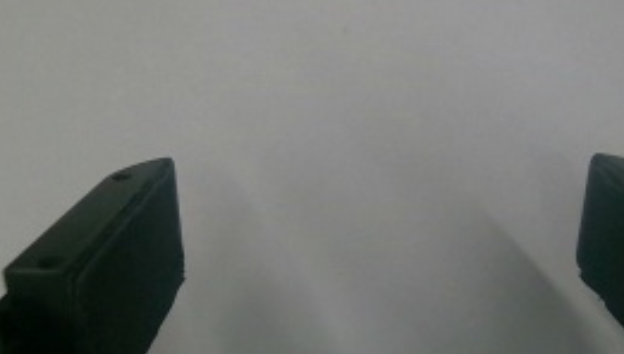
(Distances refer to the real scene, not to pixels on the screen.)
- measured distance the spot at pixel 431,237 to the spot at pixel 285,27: 0.075m
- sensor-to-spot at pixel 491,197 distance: 0.121m
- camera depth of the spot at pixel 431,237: 0.118m
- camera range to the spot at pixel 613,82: 0.131m
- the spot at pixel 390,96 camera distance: 0.136m
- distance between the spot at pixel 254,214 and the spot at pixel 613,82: 0.099m
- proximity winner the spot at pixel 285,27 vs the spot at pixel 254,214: the spot at pixel 254,214
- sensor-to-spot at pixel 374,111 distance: 0.135m
